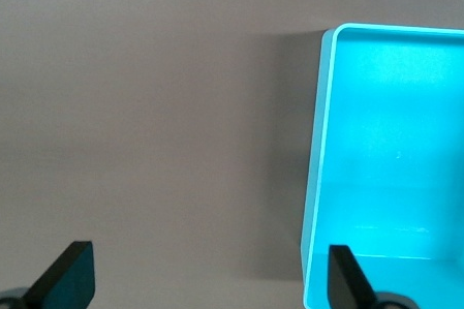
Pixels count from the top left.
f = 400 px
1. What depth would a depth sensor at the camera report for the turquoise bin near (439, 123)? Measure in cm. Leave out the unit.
50.0
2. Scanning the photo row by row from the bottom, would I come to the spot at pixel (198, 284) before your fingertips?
yes
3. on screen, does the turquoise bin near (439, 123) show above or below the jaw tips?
above
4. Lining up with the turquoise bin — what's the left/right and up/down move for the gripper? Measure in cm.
right 26.3 and up 0.0
